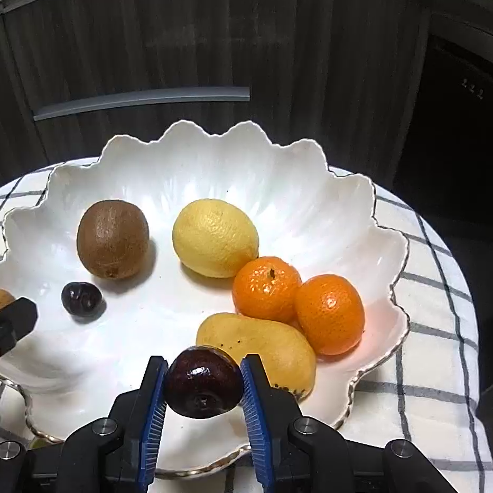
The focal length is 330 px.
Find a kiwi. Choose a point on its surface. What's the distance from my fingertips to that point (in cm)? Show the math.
Where the fingertips would meet: at (206, 369), depth ≈ 12.9 cm
Kiwi: at (112, 239), depth ≈ 22.0 cm
Ahead = object depth − fingertip depth = 22.0 − 12.9 = 9.1 cm
Right of the fingertips ≈ -6.5 cm
Down from the fingertips ≈ -6.4 cm
Distance = √(ahead² + right² + down²) = √(9.1² + (-6.5)² + (-6.4)²) = 12.9 cm
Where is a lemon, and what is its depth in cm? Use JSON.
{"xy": [215, 238], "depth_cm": 21.0}
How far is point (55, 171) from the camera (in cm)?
25.2
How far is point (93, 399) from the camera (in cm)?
18.4
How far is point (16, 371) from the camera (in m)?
0.16
